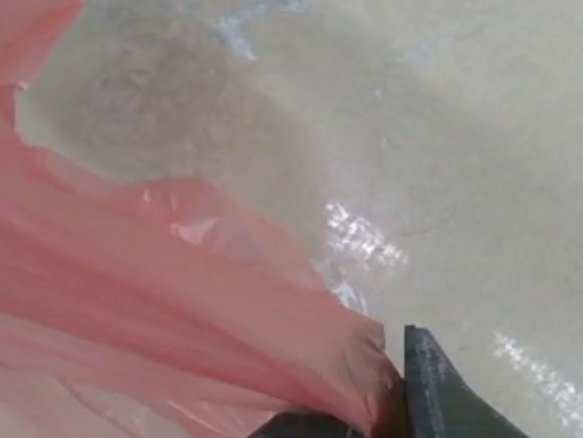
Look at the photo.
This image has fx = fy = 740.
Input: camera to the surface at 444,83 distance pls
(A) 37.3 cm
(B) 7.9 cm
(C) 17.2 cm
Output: (A) 37.3 cm
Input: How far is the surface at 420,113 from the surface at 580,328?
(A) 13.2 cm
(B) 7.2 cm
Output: (A) 13.2 cm
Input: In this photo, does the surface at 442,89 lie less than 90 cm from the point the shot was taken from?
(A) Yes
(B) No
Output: (A) Yes
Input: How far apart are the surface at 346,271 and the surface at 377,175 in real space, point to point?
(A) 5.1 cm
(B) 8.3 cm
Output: (A) 5.1 cm
